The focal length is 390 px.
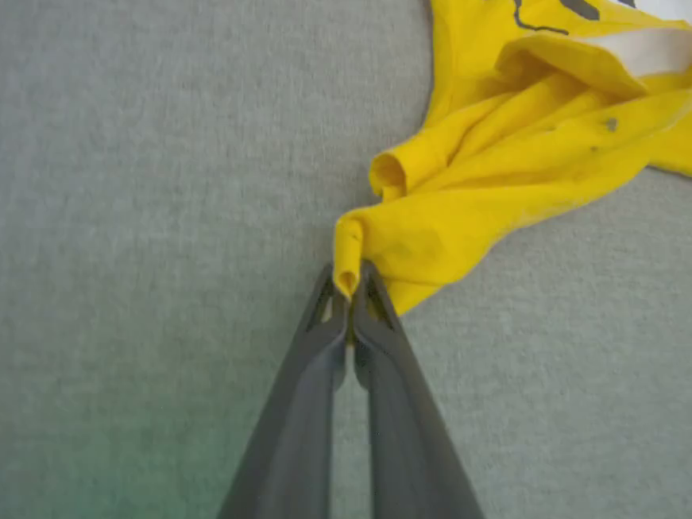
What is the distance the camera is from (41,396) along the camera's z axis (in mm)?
91

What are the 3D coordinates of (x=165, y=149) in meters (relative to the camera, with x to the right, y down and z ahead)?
(-0.056, -0.034, 0.118)

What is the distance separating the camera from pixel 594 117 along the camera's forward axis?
13.4 centimetres

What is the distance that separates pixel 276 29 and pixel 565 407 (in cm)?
17.0

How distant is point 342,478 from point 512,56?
15.8 centimetres

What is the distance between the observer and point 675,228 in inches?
6.89

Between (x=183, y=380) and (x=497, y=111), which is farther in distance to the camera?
(x=497, y=111)

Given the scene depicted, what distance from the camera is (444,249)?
112 mm

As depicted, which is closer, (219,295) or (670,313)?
(219,295)

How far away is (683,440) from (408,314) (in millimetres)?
116

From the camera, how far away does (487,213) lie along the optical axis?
0.116 meters

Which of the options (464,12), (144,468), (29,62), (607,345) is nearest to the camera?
(144,468)

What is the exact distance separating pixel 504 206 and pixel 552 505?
93 millimetres

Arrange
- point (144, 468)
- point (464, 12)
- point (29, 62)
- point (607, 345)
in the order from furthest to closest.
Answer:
point (464, 12)
point (607, 345)
point (29, 62)
point (144, 468)

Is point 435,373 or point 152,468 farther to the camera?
point 435,373

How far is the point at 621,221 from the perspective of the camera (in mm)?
165

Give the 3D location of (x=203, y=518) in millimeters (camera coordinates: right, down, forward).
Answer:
(-34, 63, 93)

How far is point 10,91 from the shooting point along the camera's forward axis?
111 millimetres

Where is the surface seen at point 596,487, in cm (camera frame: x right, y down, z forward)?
(8.0, 7.3, 12.6)

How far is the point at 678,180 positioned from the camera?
0.621 ft

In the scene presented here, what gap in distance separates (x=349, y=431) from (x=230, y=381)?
1.39 inches

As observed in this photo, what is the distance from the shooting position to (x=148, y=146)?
0.116 metres

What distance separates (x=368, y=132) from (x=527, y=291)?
0.080 m
